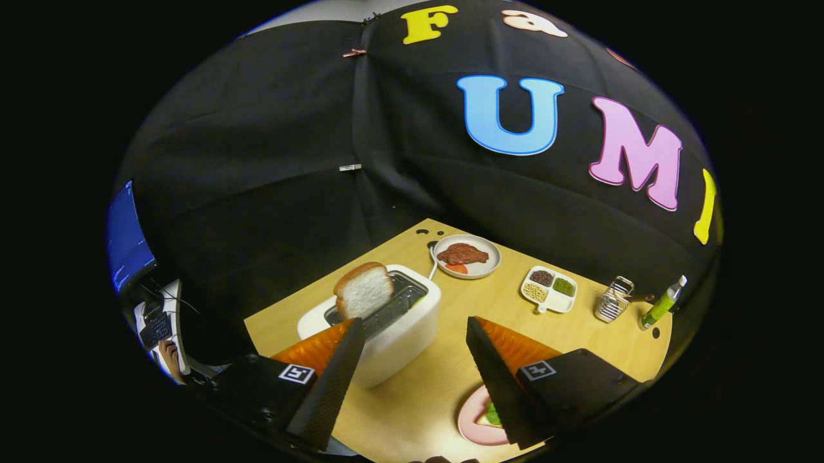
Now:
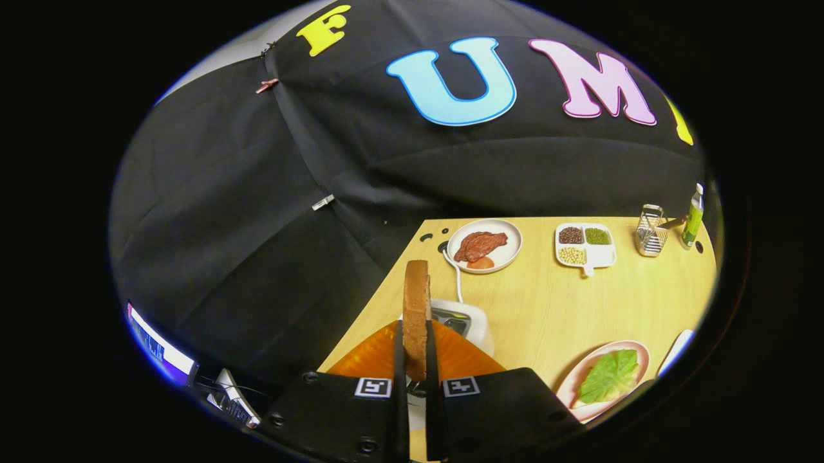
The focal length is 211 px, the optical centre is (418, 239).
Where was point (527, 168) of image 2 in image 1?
[533, 206]
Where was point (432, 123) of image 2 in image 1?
[472, 140]
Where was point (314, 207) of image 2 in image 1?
[341, 168]
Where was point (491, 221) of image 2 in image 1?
[481, 240]
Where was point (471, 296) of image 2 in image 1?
hidden
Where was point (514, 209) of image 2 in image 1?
[504, 239]
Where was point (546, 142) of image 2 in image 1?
[560, 190]
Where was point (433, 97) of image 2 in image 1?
[483, 119]
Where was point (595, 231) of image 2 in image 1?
[564, 283]
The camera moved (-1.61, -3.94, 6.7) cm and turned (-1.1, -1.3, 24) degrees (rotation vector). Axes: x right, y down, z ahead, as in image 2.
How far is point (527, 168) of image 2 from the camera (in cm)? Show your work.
Same point in image 1: (533, 206)
Lens distortion: too large to triangulate
Depth by eye: about 51.3 cm
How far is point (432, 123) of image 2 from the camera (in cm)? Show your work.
Same point in image 1: (472, 140)
Lens distortion: too large to triangulate
Depth by eye: about 53.0 cm
